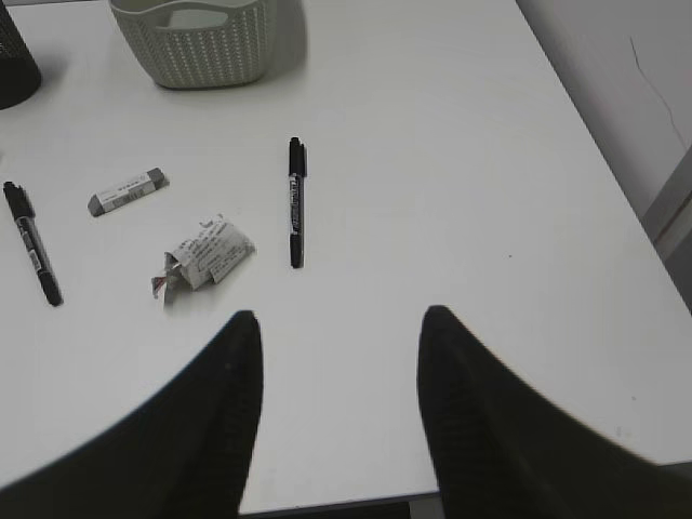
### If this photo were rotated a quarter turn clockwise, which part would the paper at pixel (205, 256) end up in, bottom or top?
top

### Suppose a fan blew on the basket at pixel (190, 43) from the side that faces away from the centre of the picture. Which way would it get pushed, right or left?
right

